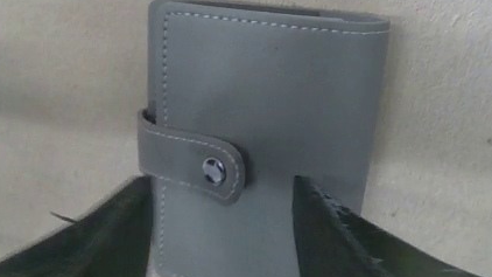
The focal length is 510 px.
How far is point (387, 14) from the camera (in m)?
0.162
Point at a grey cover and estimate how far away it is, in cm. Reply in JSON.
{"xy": [262, 71], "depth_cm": 15.7}
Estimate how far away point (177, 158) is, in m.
0.174
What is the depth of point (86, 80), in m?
0.198
